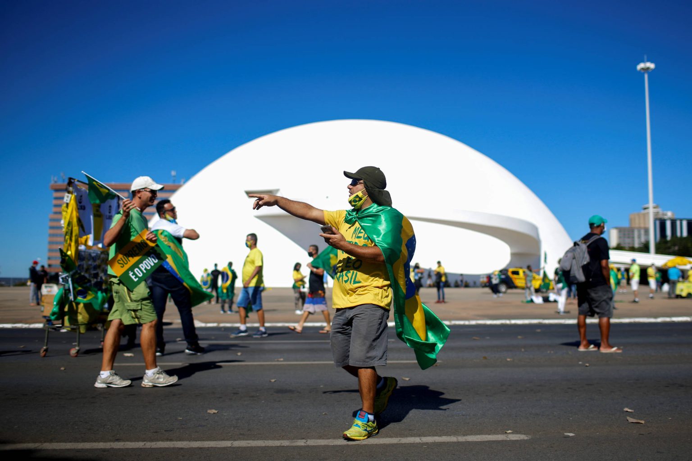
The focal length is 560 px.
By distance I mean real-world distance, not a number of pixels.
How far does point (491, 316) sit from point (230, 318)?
691 cm

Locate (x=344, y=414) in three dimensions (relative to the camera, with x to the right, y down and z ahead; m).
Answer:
(-0.01, 1.44, 4.42)

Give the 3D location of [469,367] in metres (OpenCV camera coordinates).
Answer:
(1.50, 1.66, 6.86)

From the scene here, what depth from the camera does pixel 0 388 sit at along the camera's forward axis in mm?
5297

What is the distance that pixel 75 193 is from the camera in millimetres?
7926

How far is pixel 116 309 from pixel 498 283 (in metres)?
26.7

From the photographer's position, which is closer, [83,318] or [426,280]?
[83,318]

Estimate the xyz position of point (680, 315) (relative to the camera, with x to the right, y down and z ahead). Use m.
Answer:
(8.98, 2.28, 15.17)

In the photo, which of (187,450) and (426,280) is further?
(426,280)

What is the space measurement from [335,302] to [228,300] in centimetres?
1643

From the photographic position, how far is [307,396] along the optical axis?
5078 millimetres

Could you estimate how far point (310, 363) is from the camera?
708 centimetres

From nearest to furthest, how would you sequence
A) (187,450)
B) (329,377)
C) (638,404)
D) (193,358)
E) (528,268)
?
(187,450) → (638,404) → (329,377) → (193,358) → (528,268)

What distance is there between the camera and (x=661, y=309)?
17266 millimetres

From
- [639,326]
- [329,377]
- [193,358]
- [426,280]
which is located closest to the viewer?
[329,377]

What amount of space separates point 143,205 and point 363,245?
2.66m

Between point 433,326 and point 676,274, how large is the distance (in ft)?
82.7

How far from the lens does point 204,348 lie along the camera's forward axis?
852 centimetres

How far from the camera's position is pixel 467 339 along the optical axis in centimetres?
1003

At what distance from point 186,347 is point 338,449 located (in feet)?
17.9

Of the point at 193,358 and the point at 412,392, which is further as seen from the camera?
the point at 193,358

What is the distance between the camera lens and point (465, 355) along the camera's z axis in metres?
7.91

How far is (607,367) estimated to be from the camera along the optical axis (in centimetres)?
676
